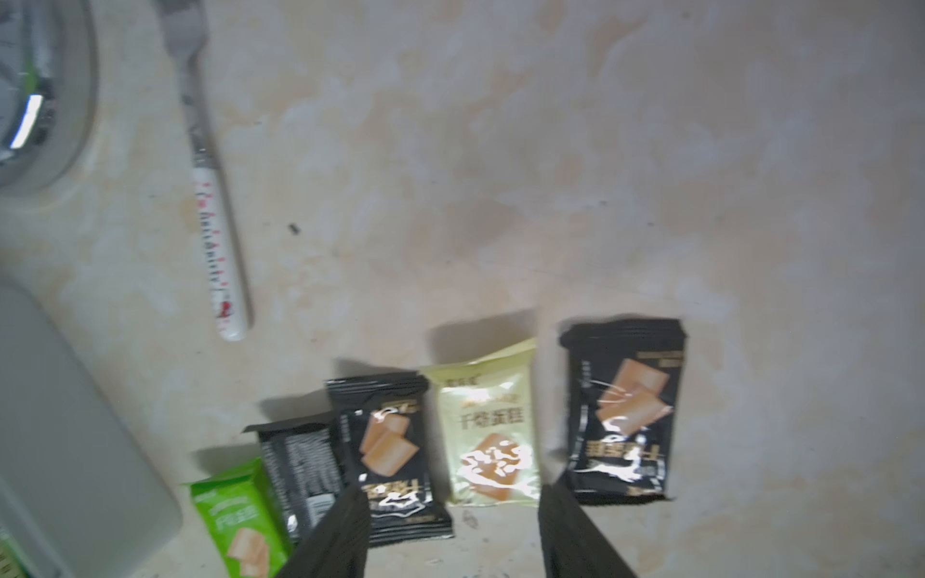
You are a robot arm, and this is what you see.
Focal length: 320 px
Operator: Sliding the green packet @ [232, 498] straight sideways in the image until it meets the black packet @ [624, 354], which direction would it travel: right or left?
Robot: Right
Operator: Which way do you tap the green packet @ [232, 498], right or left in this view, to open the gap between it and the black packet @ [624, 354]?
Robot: Left
